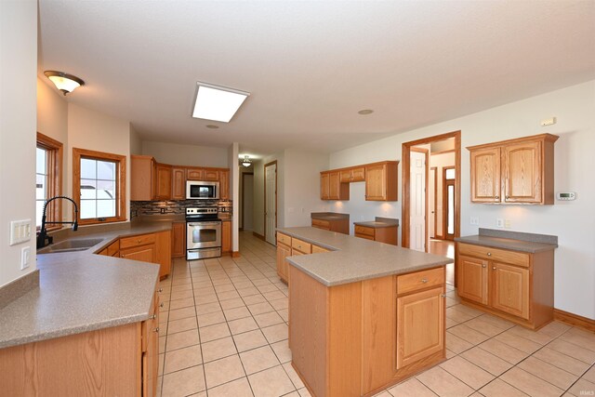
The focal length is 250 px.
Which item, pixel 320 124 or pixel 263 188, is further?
pixel 263 188

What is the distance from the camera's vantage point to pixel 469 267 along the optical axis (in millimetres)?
3080

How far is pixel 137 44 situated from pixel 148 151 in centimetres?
416

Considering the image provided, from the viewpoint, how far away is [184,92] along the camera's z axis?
9.51 feet

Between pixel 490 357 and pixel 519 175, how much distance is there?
2.02m

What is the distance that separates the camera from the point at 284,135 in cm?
489

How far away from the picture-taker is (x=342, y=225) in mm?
6090

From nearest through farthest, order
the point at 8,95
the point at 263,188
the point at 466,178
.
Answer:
the point at 8,95 → the point at 466,178 → the point at 263,188

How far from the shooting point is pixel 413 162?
516cm

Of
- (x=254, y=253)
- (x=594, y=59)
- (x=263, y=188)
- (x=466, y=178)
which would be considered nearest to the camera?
(x=594, y=59)

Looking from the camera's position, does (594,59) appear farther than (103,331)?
Yes

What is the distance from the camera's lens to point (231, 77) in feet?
8.27

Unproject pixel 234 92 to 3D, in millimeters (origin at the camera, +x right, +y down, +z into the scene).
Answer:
(-718, -1212, 2812)

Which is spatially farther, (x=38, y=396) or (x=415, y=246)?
(x=415, y=246)

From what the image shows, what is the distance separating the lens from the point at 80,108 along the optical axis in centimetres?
343

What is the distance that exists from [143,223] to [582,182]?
6420 millimetres

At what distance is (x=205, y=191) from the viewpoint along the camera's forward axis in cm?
584

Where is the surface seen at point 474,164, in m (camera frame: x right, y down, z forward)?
(2.38, -0.46, 3.30)

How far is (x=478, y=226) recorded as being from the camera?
3547mm

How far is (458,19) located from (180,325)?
366 centimetres

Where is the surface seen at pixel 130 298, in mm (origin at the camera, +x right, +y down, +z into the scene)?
(-867, 521, 1277)

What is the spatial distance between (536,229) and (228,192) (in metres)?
5.67

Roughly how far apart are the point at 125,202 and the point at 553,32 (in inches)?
213
